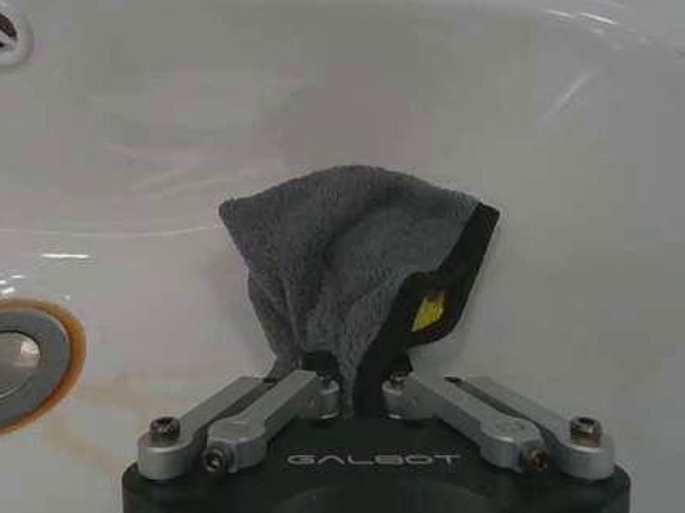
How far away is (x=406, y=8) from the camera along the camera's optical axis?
0.23 m

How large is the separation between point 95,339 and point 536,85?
0.653 feet

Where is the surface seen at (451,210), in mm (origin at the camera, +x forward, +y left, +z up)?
(216, -37, 16)

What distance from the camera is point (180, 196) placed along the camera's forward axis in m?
0.26

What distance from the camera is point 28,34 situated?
9.15 inches

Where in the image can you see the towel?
(353, 255)

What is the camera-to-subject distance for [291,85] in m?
0.24

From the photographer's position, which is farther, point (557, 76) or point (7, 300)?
point (7, 300)

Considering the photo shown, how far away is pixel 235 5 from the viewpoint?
22.6cm

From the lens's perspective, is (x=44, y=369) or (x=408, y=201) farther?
(x=44, y=369)

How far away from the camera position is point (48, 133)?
255 mm

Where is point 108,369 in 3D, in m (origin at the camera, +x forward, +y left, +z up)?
(0.250, 0.094, -0.045)

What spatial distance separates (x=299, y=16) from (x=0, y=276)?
17.4cm

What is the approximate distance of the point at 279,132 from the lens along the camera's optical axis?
0.820ft

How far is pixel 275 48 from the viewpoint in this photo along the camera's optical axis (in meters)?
0.23

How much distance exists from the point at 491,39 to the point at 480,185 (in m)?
0.05

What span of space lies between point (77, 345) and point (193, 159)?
91 mm
